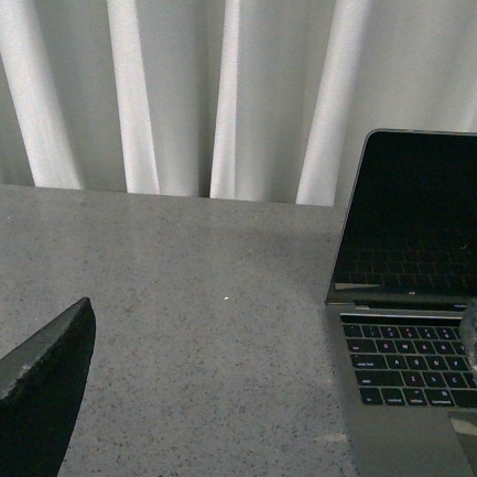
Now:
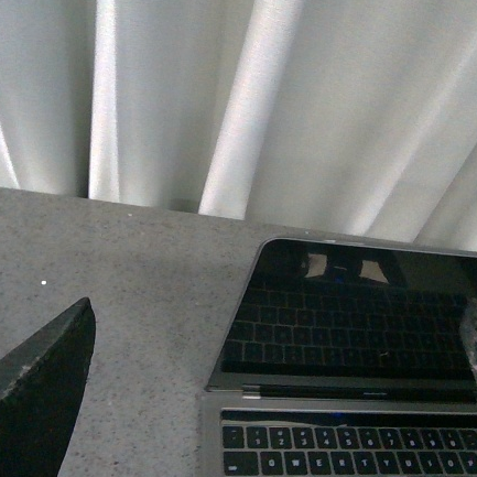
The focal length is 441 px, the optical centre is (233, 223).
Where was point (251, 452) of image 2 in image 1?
[368, 339]
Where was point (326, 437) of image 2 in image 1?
[427, 332]
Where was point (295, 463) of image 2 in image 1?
[405, 346]
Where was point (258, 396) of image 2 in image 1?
[367, 307]
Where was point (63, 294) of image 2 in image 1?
[206, 253]
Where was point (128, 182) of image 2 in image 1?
[242, 177]
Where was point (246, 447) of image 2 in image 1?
[363, 337]
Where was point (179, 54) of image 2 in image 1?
[278, 75]
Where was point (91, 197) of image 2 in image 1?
[213, 195]
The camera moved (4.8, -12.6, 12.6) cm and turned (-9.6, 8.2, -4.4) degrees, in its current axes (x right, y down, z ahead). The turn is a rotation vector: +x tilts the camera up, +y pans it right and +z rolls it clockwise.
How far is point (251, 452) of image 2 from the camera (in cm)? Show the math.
Match in image 1: (368, 339)
Lens distortion: small
Without the rotation = (368, 339) rotated by (9.6, -8.2, 4.4) degrees = (293, 267)
Disparity in y = 267 - 452 = -185 px
Pixels from centre = 267 - 223 = 44 px
Depth = (focal length × move down - pixels from centre × move ahead) / disparity = (441 × (-12.6) - 44 × 12.6) / (-185) = (-5556.6 - 554.4) / (-185) = -6111 / (-185) = 33.0 cm
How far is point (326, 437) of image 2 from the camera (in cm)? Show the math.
Match in image 1: (427, 332)
Lens distortion: small
Without the rotation = (427, 332) rotated by (9.6, -8.2, 4.4) degrees = (346, 264)
Disparity in y = 264 - 437 = -173 px
Pixels from centre = 264 - 223 = 41 px
Depth = (focal length × move down - pixels from centre × move ahead) / disparity = (441 × (-12.6) - 41 × 12.6) / (-173) = (-5556.6 - 516.6) / (-173) = -6073.2 / (-173) = 35.1 cm
